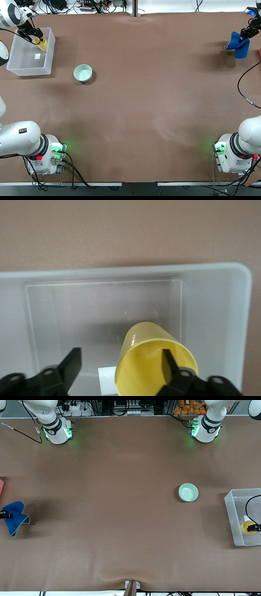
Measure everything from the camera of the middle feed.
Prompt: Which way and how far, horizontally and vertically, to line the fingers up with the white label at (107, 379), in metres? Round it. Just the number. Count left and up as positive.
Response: +0.03, -0.06

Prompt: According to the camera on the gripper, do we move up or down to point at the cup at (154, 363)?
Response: down

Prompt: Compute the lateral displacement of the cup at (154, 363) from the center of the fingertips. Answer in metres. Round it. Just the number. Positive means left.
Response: -0.04

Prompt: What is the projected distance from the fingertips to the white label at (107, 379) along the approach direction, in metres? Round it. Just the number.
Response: 0.06

